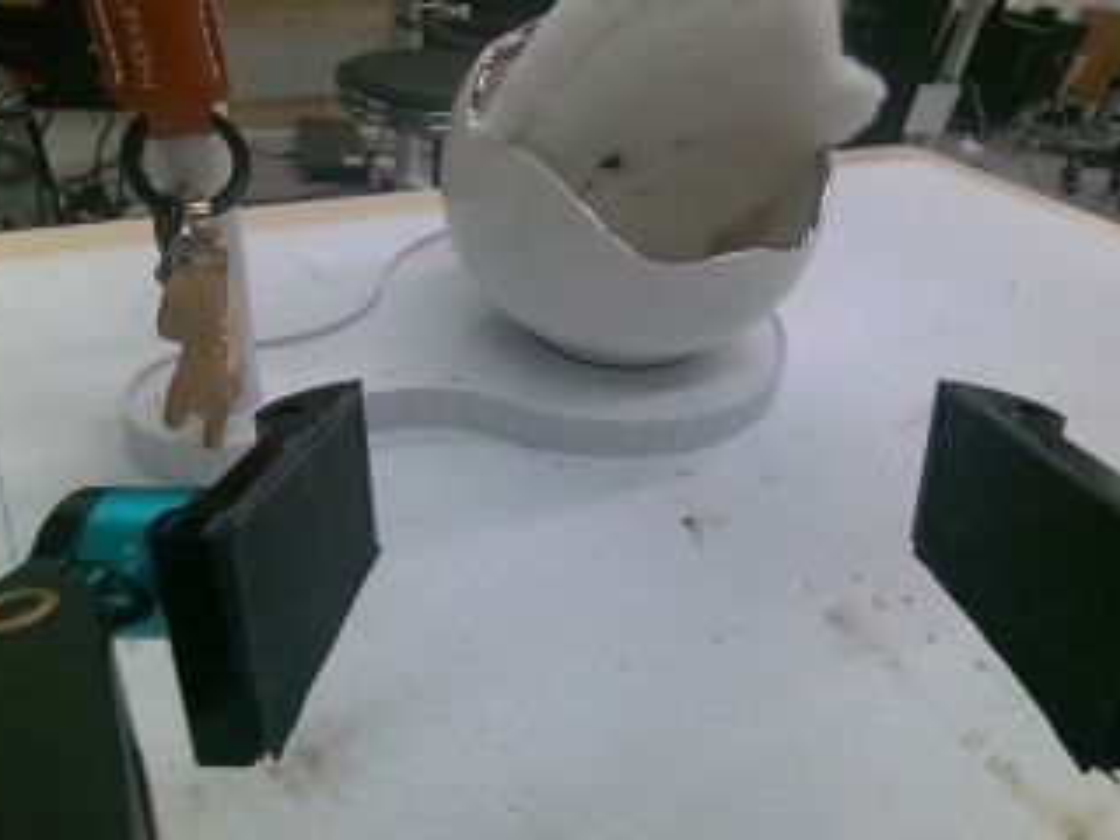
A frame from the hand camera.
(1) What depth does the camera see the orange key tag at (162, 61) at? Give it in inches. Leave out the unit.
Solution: 6.9
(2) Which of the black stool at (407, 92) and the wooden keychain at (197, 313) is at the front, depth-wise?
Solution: wooden keychain
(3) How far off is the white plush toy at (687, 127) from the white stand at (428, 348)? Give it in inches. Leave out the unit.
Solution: 4.6
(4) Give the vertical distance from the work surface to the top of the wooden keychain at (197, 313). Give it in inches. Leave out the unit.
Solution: 2.9
